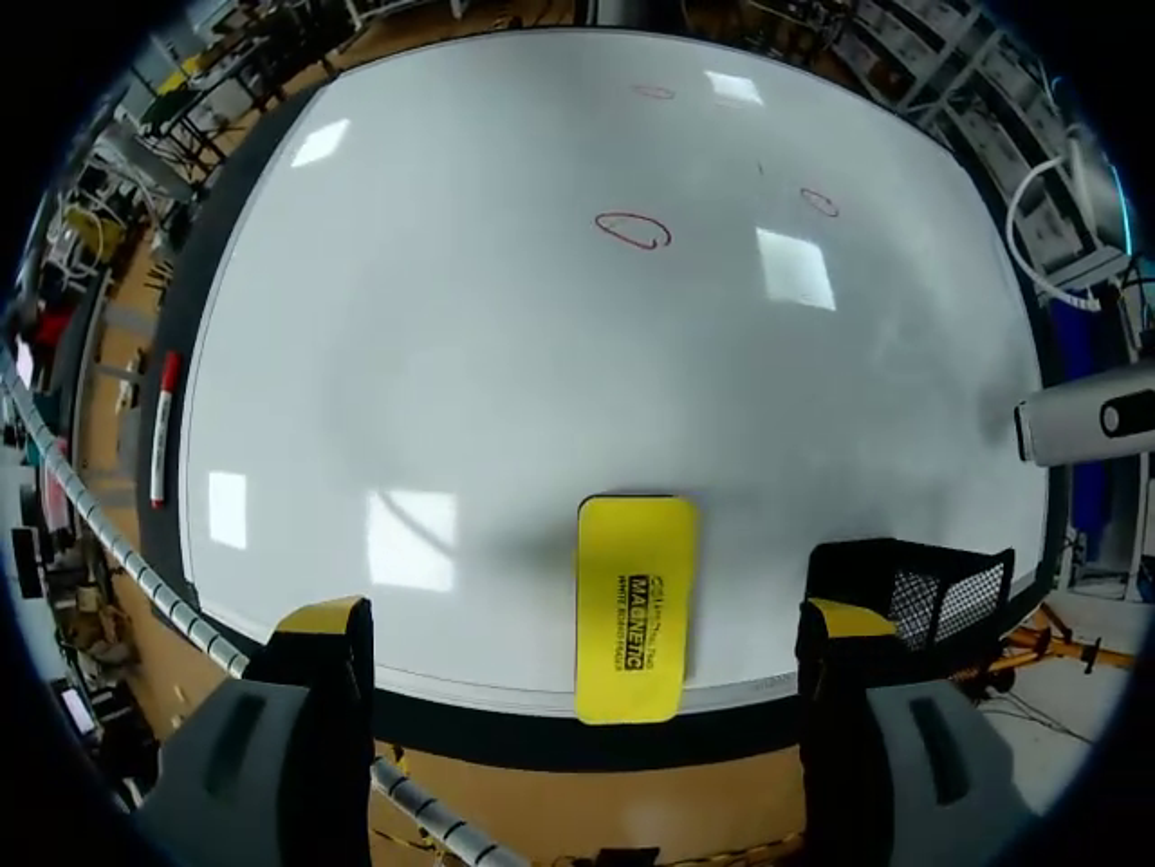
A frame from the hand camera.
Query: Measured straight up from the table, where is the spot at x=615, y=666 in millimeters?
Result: 26 mm
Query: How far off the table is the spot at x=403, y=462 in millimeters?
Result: 0 mm
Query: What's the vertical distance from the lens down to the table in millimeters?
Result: 180 mm
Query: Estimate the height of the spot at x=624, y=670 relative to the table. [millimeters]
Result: 26 mm
